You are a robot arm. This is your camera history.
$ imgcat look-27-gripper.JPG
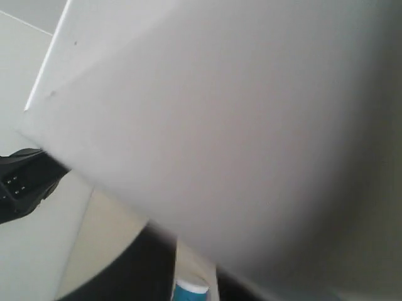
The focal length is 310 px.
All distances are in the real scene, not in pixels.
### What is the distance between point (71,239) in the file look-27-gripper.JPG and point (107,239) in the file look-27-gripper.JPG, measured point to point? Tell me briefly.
Roughly 25.6 cm in a straight line.

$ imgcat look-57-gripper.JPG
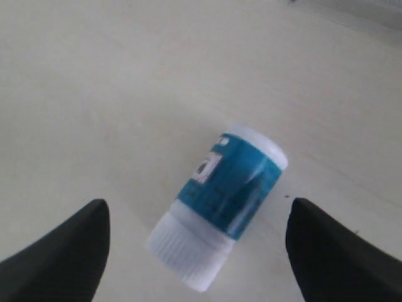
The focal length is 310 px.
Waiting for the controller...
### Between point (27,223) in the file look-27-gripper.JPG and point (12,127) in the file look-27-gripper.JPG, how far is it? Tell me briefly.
Looks like 24.2 cm.

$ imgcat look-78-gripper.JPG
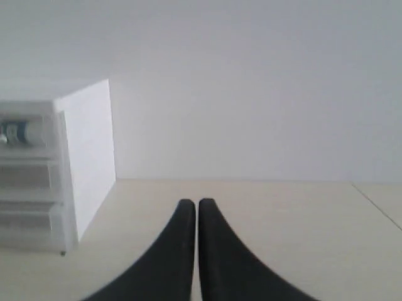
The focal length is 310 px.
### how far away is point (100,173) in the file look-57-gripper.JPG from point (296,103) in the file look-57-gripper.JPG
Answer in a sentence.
I get 13.3 cm.

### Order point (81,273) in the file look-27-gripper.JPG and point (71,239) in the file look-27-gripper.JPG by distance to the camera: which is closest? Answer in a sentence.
Point (81,273) in the file look-27-gripper.JPG is closer.

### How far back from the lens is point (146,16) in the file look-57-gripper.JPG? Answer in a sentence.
It's roughly 26.4 cm from the lens.

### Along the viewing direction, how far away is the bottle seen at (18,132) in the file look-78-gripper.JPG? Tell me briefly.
Around 42.8 cm.

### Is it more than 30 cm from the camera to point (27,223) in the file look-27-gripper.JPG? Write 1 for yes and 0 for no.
1

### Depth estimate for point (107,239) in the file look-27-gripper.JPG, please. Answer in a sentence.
The depth is 63.4 cm.

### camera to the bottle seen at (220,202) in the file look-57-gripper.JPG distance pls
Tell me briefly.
Somewhere near 13.3 cm.

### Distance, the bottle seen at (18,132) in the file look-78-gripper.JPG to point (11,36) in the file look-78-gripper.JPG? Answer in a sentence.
The distance is about 28.1 cm.

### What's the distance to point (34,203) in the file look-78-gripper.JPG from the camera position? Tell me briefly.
44.9 cm from the camera.

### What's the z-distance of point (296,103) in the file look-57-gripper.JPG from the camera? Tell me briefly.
Around 18.1 cm.

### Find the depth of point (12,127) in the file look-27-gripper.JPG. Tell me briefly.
Approximately 70.9 cm.

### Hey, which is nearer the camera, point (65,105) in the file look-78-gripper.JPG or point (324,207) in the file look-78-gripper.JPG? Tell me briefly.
Looks like point (65,105) in the file look-78-gripper.JPG.

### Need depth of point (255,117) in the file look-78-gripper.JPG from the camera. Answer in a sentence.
That's 65.2 cm.

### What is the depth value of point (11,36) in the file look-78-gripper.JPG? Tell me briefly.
Somewhere near 60.3 cm.

